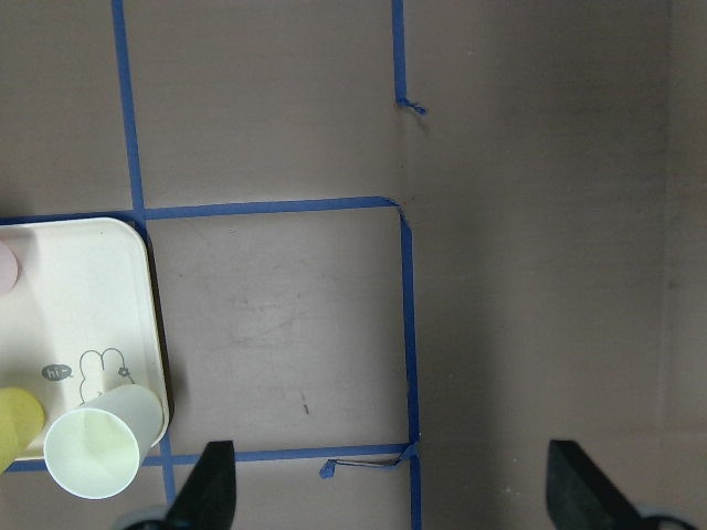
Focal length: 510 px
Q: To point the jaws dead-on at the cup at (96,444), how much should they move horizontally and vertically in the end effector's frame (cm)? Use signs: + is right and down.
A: [-24.9, 13.6]
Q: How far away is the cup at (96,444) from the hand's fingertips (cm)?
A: 40.3
